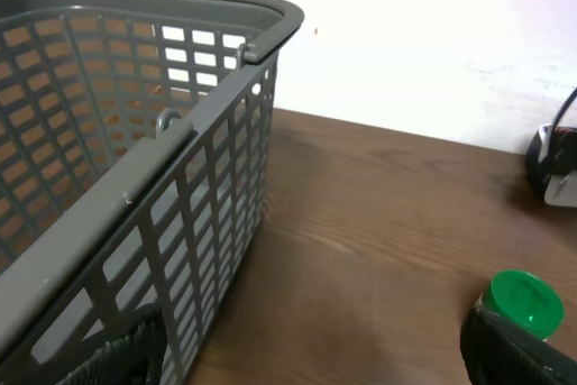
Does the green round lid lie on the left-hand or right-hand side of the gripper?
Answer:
right
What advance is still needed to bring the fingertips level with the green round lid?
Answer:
196 millimetres
